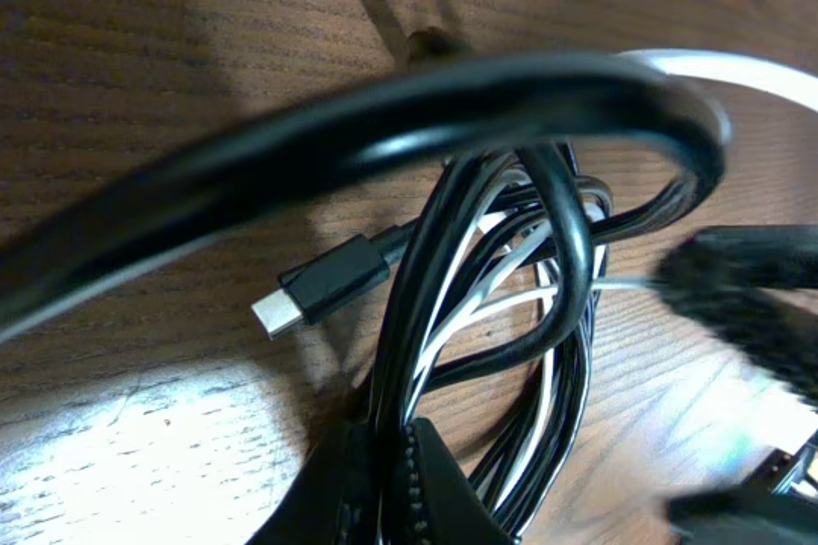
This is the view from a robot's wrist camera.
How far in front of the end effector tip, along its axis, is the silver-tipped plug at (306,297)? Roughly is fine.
The axial distance from the jaws to the silver-tipped plug at (306,297) is 21 millimetres.
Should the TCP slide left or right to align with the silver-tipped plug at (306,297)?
With respect to the fingers, the silver-tipped plug at (306,297) is located on the left.
